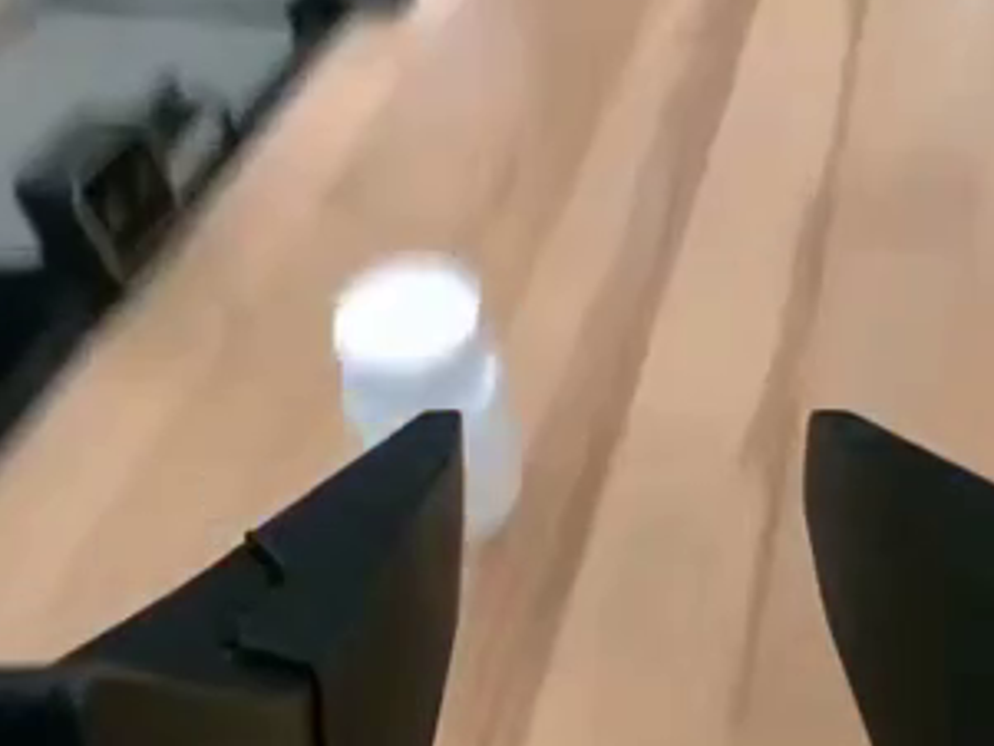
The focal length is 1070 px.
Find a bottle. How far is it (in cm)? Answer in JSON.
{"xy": [407, 318], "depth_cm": 24.9}
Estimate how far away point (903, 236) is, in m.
0.350
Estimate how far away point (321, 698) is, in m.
0.059
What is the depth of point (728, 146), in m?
0.394
